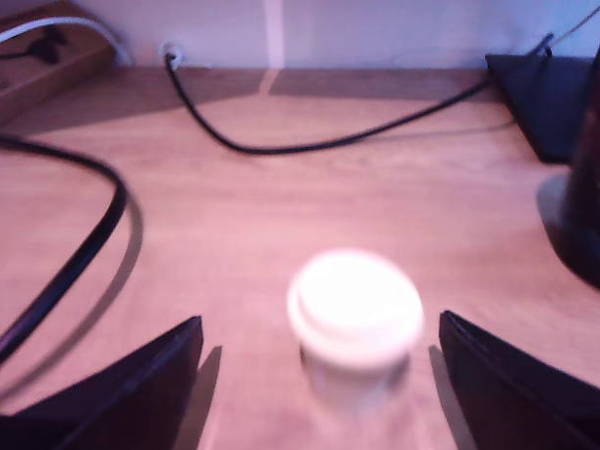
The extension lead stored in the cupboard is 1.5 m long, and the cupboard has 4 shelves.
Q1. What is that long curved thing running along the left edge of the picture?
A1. It's a thick black cable.

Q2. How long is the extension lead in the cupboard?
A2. The extension lead is 1.5 m long.

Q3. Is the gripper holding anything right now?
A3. No, it doesn't appear to be.

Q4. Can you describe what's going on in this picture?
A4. A wooden surface stretches back to a pale wall, with black cables lying across it. A small, pale object with a round top stands near the front, between two dark gripper fingers. Other dark items sit along the right side, and a brown object is in the far left corner.

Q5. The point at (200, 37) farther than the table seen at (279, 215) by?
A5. About 159 millimetres

